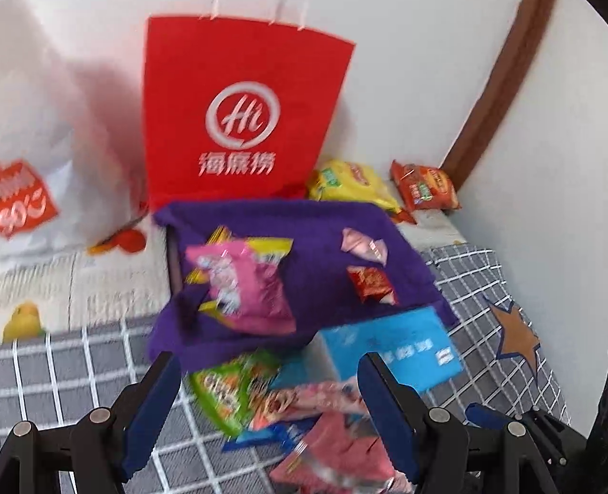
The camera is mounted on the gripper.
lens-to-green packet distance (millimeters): 217
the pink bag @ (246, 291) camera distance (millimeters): 258
